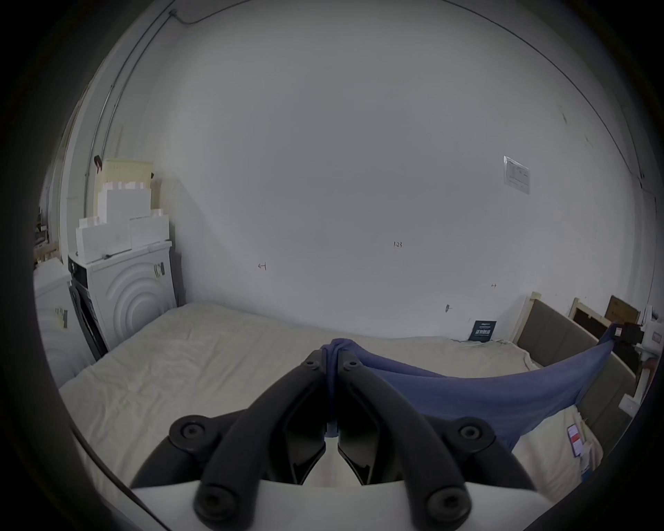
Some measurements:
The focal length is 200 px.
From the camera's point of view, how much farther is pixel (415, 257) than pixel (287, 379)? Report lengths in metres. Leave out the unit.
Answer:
0.780
